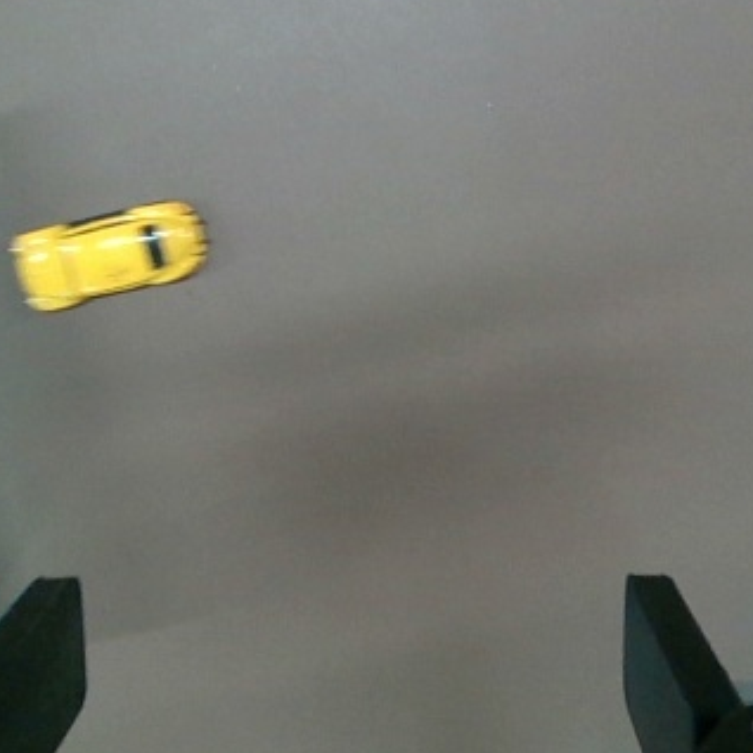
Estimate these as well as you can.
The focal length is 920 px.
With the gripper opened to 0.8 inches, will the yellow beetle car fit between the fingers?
no
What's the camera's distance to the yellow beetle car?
21.2 inches
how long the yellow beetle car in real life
4.4 inches
